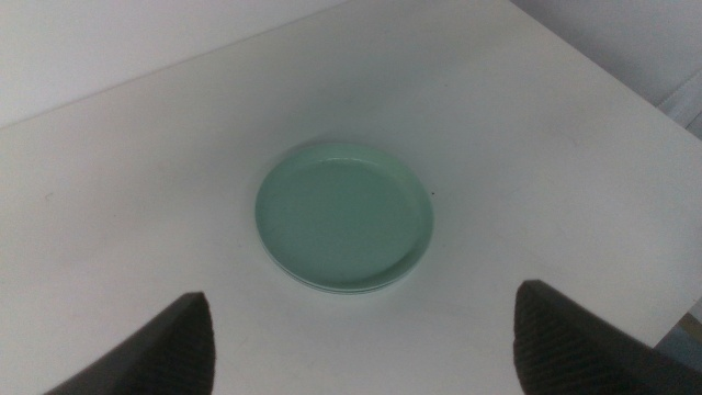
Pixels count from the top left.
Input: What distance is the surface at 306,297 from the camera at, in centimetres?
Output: 50 centimetres
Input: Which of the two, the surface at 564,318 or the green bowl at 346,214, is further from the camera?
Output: The green bowl at 346,214
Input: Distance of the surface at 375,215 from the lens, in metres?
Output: 0.55 metres
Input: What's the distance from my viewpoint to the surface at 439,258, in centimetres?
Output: 53 centimetres
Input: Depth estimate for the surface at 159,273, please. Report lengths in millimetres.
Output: 502 millimetres
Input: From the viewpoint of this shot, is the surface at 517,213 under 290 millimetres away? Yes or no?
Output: No
